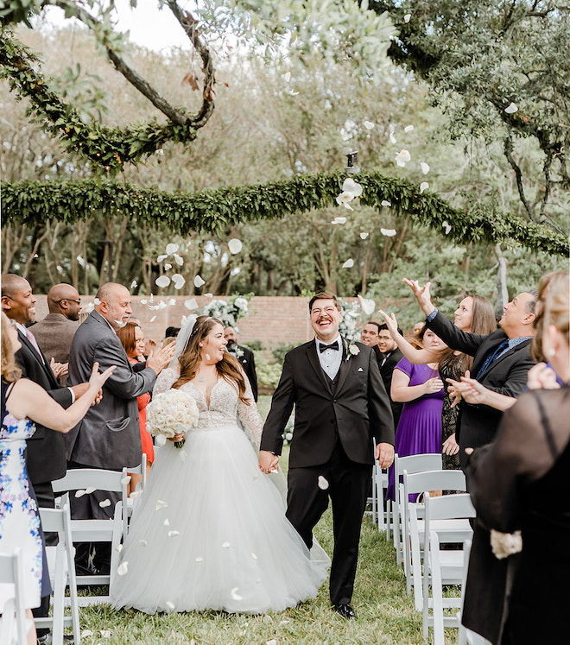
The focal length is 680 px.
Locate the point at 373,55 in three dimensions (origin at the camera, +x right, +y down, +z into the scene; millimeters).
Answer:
(403, -1215, 3107)

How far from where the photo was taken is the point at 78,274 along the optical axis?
23.5 meters

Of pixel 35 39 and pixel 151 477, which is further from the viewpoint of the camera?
pixel 35 39

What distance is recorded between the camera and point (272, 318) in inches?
775

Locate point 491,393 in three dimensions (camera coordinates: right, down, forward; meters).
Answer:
(0.94, 0.32, 3.10)

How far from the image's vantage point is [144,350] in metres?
7.24

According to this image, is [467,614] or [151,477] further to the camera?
[151,477]

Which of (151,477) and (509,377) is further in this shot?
(151,477)

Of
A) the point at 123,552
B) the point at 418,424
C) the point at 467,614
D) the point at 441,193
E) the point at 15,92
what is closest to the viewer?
the point at 467,614

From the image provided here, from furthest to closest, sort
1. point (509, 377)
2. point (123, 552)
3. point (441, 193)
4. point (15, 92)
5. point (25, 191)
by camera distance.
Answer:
point (15, 92) > point (441, 193) > point (25, 191) > point (123, 552) > point (509, 377)

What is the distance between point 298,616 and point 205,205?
4519 mm

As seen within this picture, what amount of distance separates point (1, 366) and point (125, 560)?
216 cm

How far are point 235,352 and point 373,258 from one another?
15560 millimetres

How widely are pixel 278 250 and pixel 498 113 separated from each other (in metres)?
15.2

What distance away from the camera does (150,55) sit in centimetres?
1817

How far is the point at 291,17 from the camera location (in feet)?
9.87

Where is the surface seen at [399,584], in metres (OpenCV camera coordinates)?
(0.80, 1.84, 4.78)

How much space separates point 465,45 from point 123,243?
1734 centimetres

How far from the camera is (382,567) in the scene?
514cm

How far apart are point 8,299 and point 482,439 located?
2970 millimetres

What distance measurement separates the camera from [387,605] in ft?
14.2

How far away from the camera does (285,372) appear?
14.7ft

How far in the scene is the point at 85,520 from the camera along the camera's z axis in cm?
462
